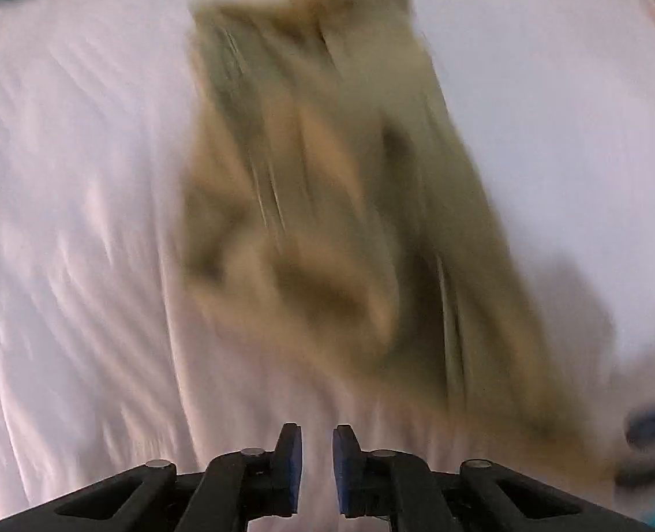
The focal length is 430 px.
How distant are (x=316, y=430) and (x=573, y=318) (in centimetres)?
22.3

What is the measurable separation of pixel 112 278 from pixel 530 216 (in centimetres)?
32.5

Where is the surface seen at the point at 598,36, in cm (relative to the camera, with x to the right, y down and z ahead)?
(41.0, -36.5, 48.8)

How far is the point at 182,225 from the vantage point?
281 millimetres

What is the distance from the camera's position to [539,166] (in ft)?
1.163

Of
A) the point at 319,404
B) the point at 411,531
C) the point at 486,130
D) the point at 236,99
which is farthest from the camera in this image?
the point at 486,130

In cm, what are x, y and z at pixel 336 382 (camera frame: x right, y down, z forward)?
(0.6, 7.1, 25.6)

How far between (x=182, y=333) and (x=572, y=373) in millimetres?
287

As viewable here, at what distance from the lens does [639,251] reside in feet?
1.137

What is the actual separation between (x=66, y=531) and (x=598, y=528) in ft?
0.306

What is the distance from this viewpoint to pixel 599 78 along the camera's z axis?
44.1cm

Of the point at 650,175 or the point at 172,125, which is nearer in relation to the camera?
the point at 172,125

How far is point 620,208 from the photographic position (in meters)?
0.360

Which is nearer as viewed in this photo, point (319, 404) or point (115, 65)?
point (319, 404)

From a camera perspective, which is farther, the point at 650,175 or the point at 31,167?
the point at 650,175

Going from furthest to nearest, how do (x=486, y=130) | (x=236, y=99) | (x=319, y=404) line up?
(x=486, y=130)
(x=236, y=99)
(x=319, y=404)

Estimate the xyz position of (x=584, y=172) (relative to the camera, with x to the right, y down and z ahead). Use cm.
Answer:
(25.5, -10.1, 36.6)

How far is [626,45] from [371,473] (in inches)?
29.95

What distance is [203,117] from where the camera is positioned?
1.013ft

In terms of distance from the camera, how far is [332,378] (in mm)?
257

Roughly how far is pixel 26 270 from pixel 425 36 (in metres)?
0.422

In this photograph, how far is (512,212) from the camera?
0.329m

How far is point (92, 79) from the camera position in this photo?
12.61 inches
